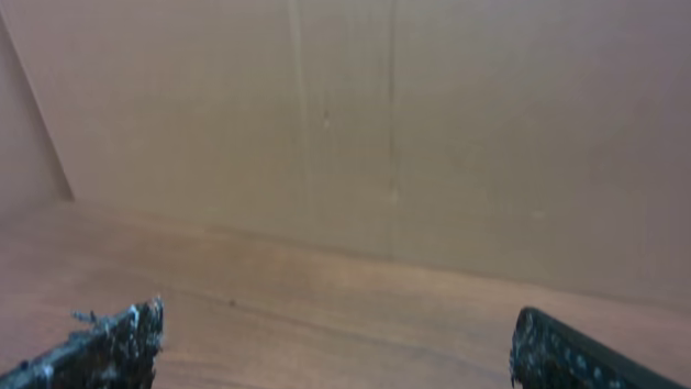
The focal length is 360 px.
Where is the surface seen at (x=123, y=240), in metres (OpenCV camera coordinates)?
(-0.437, 0.090, 0.692)

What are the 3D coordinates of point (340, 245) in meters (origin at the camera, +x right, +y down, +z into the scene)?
(-0.009, 0.087, 0.608)

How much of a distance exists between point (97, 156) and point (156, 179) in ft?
0.57

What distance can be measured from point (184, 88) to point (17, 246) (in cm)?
49.1

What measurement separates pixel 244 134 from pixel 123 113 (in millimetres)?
287

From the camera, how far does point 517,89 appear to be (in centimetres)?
40.9

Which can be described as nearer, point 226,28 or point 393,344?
point 393,344

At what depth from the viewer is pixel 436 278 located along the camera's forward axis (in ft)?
1.72

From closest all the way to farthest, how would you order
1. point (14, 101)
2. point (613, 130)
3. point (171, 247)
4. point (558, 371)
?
1. point (558, 371)
2. point (613, 130)
3. point (171, 247)
4. point (14, 101)

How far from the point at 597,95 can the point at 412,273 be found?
0.32m

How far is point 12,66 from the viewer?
2.522 feet

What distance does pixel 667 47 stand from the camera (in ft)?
1.13

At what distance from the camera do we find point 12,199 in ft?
2.67

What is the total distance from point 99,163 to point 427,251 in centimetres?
73.0

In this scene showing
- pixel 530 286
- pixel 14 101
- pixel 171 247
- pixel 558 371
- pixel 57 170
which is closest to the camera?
pixel 558 371

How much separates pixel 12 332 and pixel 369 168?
550 mm

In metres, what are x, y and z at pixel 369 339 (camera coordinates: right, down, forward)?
(0.029, 0.176, 0.433)

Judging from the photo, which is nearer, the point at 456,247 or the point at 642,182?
the point at 642,182

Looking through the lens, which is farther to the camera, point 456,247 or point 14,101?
point 14,101

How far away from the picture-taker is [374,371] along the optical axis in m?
0.39

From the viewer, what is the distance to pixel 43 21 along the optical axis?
66.7 centimetres

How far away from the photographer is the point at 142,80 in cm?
62.9

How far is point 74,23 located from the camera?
0.64 m
